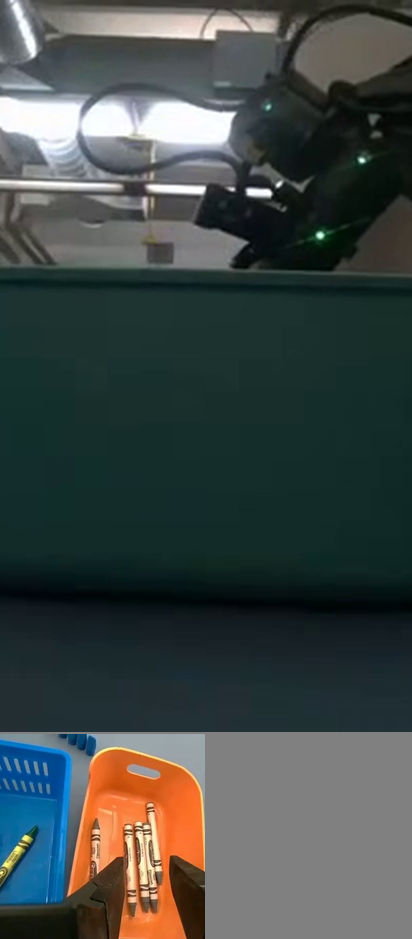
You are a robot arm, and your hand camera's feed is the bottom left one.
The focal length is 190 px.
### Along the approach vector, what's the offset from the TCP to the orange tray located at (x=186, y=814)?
3.2 inches.

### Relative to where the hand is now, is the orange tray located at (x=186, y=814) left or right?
Right.

